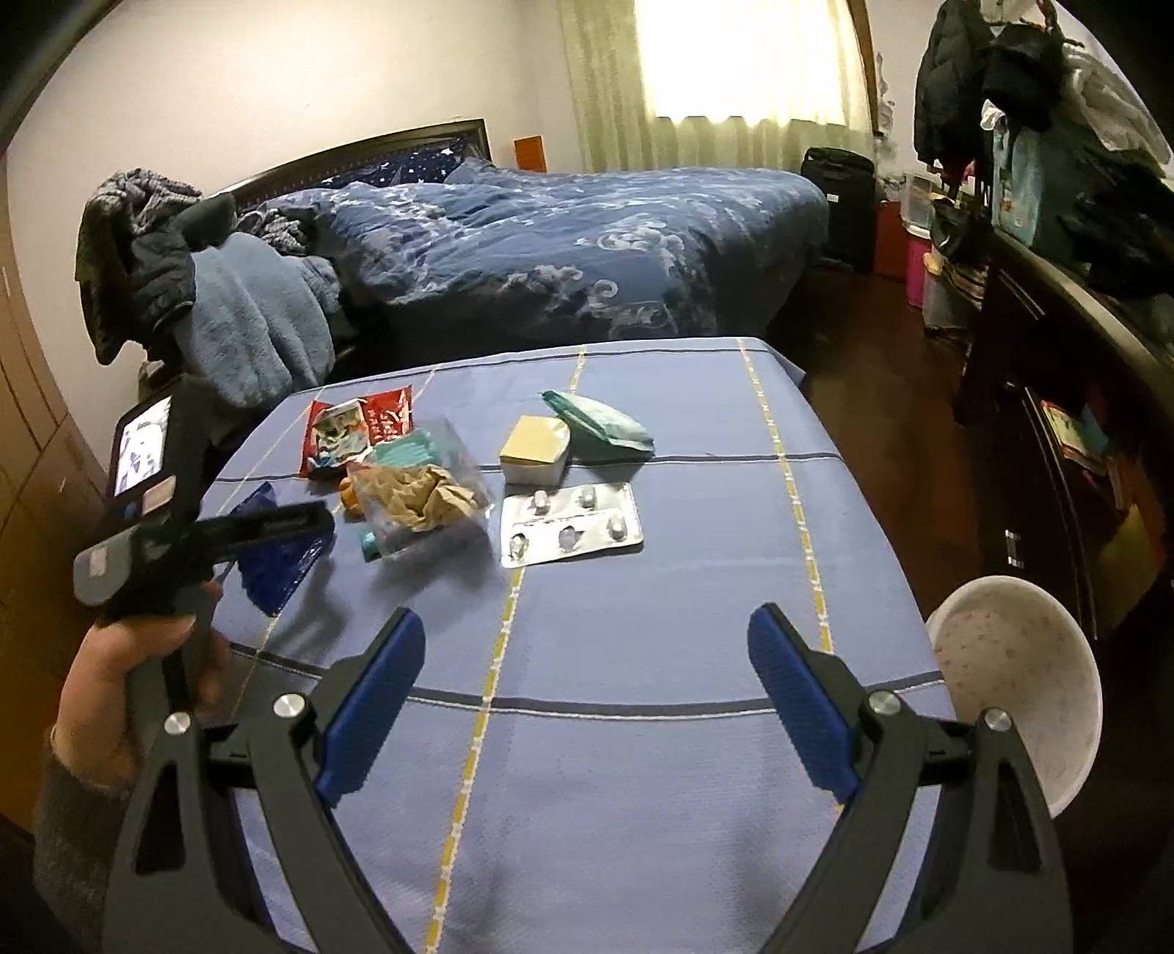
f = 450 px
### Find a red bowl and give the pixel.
There isn't a red bowl in this view.

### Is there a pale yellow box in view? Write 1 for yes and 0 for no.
1

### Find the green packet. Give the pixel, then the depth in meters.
(599, 426), 0.281 m

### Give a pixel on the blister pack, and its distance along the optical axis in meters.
(573, 525), 0.260 m

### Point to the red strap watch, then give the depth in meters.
I can't answer that: there isn't a red strap watch in the photo.

